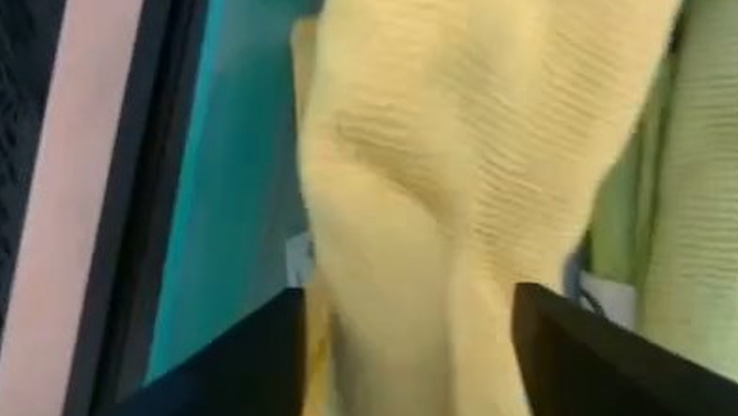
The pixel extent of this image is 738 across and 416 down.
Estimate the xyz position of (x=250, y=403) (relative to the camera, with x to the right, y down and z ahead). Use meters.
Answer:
(-0.013, 0.022, 0.068)

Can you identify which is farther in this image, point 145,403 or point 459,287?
point 459,287

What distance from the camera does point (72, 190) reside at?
149 mm

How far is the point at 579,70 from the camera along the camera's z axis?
11.7 cm

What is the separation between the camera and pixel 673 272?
135 mm

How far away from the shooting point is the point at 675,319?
0.134 metres

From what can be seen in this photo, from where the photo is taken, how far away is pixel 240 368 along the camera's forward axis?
0.072m

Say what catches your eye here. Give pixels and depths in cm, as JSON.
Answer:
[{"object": "folded yellow towel", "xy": [469, 201], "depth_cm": 11.7}]

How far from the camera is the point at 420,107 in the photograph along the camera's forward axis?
0.112 m

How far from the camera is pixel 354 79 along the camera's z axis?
4.34 inches

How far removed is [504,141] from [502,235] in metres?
0.018

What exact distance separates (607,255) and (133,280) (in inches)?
4.40

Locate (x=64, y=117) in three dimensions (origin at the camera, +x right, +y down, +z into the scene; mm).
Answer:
(-76, -23, 149)

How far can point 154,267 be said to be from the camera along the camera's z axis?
145mm

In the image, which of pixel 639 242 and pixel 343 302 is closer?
pixel 343 302

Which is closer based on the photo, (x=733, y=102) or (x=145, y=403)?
(x=145, y=403)

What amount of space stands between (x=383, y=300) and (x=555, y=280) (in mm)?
38
